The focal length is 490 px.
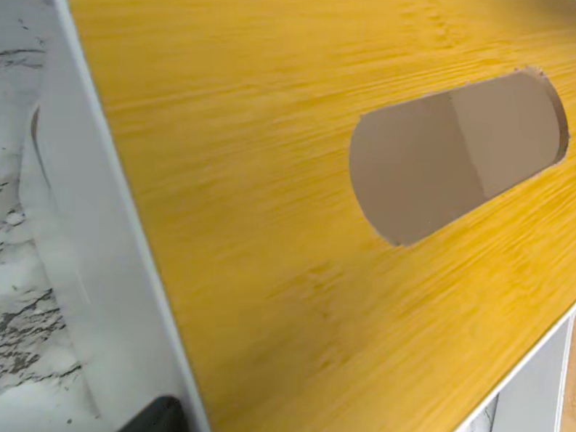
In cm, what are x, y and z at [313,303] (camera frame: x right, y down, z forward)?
(0.7, 1.7, 10.9)

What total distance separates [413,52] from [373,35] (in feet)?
0.047

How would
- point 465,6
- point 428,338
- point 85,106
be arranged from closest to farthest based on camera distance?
point 85,106 → point 428,338 → point 465,6

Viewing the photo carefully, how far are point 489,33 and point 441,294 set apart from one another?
87mm

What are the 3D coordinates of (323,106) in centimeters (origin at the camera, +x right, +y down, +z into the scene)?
(0.9, -2.5, 11.7)

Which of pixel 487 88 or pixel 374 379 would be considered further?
pixel 487 88

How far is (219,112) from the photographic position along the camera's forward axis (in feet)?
0.346

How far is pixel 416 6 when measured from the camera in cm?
13.6

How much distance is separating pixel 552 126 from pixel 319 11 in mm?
100

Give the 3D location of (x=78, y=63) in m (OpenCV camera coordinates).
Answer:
(-0.036, -0.026, 0.096)

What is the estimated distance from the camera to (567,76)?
0.563ft

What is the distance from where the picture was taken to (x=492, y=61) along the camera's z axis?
0.493ft

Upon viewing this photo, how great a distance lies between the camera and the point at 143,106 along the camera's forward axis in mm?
99

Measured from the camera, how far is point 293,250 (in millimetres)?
109

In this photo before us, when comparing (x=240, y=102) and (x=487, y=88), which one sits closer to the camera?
(x=240, y=102)

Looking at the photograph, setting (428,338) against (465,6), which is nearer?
(428,338)

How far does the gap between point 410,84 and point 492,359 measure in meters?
0.075

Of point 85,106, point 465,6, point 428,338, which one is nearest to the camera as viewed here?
point 85,106

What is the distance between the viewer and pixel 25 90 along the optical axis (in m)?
0.271

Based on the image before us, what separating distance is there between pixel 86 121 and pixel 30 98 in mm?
195

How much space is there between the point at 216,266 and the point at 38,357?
0.190 m

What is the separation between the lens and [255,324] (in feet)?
0.340

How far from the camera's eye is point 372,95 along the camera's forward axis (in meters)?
0.124
